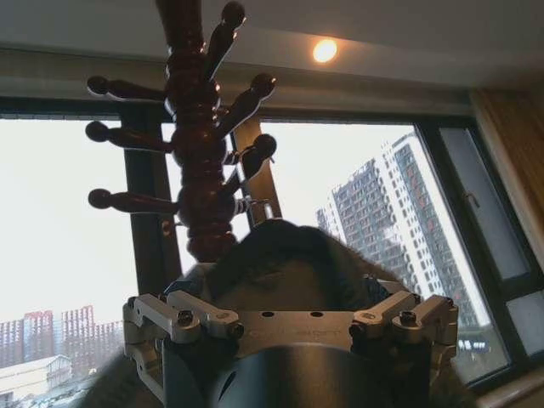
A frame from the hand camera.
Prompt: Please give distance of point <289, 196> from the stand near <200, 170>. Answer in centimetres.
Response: 145

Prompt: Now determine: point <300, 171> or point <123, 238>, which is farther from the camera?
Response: point <300, 171>

